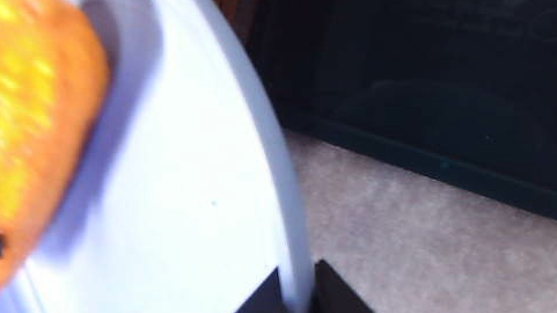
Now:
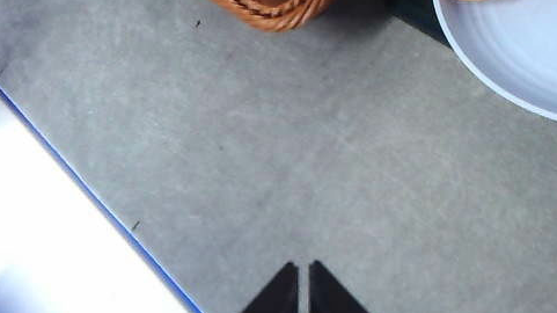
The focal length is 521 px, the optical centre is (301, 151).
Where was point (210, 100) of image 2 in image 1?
hidden
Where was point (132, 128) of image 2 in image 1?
hidden
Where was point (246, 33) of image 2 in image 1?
hidden
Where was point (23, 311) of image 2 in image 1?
out of view
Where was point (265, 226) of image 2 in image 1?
out of view
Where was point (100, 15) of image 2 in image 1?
hidden
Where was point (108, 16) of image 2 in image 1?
hidden
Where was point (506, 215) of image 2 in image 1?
out of view
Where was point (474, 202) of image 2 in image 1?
out of view
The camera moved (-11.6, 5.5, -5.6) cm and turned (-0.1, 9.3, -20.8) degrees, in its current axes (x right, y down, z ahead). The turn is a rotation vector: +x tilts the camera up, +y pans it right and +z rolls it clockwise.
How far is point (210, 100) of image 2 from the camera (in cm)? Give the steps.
Same point in image 1: hidden, so can't triangulate
Depth by eye ≈ 37.9 cm
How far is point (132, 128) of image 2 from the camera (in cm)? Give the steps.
Same point in image 1: hidden, so can't triangulate
Depth by eye ≈ 40.2 cm
